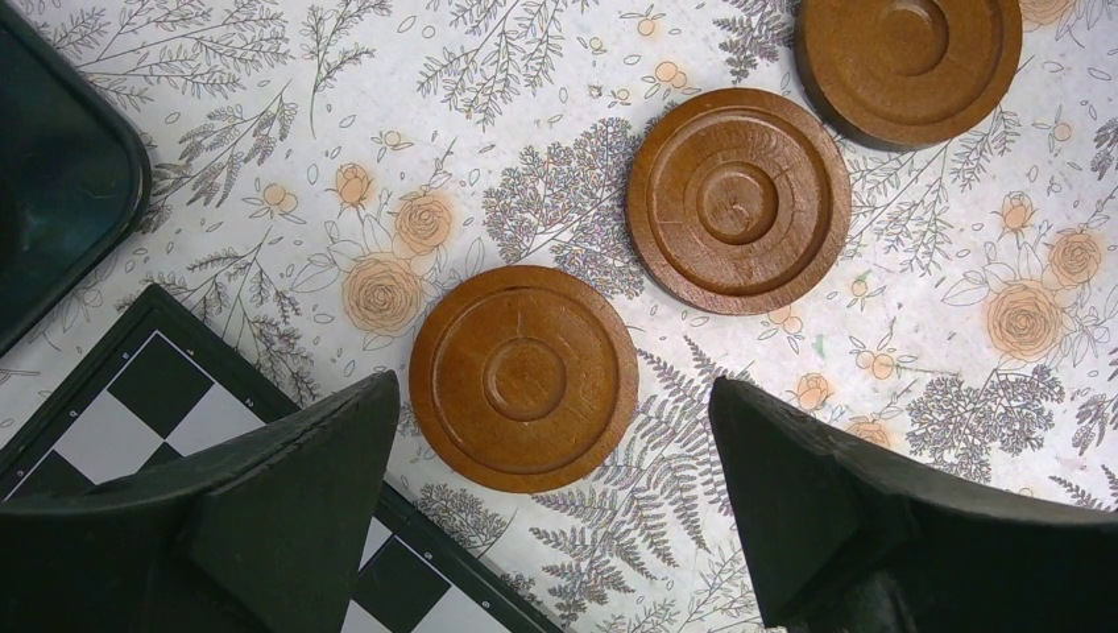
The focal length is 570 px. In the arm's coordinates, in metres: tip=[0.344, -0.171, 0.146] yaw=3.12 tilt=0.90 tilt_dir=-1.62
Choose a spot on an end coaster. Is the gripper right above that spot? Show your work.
End coaster: pixel (522, 376)
Spot straight below the gripper: (549, 368)
Error right in the picture ≈ -0.013 m
Error up in the picture ≈ -0.004 m
Picture right, in the arm's axes = (cos(yaw), sin(yaw)) = (cos(3.12), sin(3.12)) = (-1.000, 0.022)
Picture up, in the arm's axes = (-sin(yaw), cos(yaw)) = (-0.022, -1.000)
Move = error right * picture right + error up * picture up = -0.013 * (-1.000, 0.022) + (-0.004) * (-0.022, -1.000) = (0.013, 0.004) m
Target = tip + move = (0.344, -0.171) + (0.013, 0.004) = (0.357, -0.167) m
Length of the move = sqrt(0.013^2 + 0.004^2) = 0.014 m
Lined up (within 0.02 m)? 0.014 < 0.02, so yes
